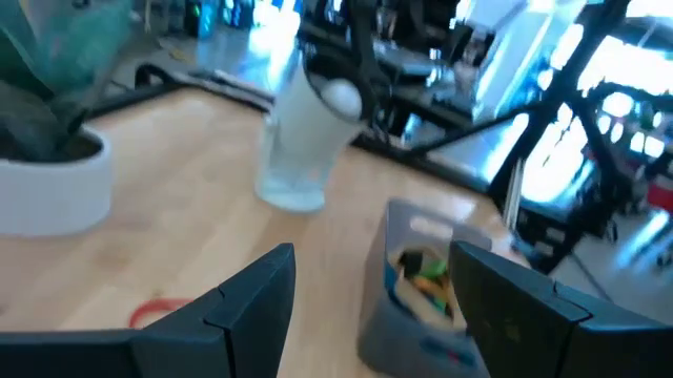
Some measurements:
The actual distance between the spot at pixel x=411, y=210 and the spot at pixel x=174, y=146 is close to 368mm.
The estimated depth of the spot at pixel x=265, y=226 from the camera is 430mm.
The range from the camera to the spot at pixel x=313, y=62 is 420mm.
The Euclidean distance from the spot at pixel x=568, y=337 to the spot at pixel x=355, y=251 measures 395mm.
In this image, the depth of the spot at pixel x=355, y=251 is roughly 450mm.
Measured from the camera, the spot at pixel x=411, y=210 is 430mm away.
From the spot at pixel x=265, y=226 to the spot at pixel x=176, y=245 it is 109mm.
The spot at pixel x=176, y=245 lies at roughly 355mm from the camera.
